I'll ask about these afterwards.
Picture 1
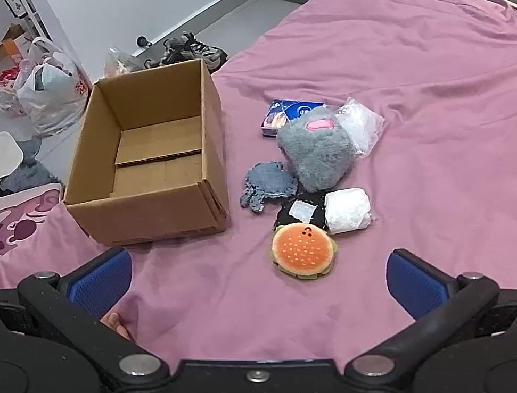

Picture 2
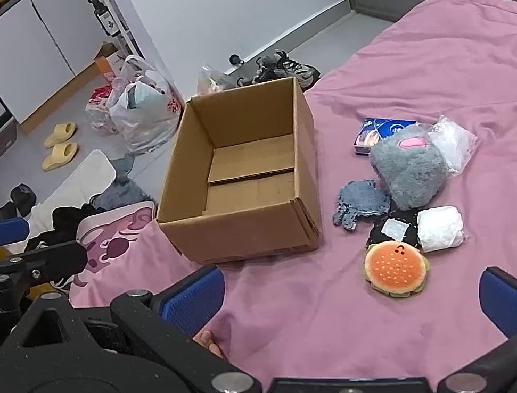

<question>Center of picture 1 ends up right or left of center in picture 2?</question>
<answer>right</answer>
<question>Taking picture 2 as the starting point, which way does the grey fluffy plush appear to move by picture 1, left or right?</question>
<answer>left</answer>
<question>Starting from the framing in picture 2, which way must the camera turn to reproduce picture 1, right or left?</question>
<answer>right</answer>
